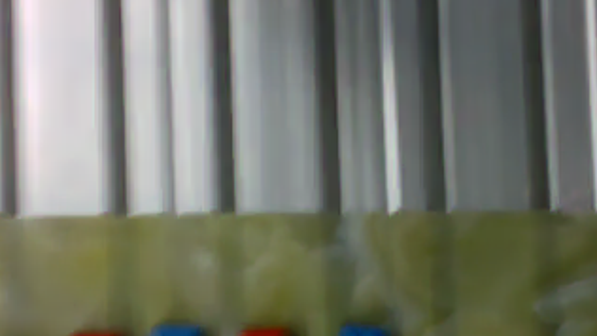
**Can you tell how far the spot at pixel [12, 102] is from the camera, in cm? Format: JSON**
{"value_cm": 32.6}

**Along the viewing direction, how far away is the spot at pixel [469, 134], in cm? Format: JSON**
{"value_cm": 32.3}

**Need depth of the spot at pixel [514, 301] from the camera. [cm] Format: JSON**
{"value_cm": 31.6}

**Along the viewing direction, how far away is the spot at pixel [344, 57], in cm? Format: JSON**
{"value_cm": 32.6}

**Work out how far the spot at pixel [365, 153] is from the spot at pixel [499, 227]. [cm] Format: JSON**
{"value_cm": 5.8}

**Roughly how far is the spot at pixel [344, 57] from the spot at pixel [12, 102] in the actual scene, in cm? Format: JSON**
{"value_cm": 12.5}

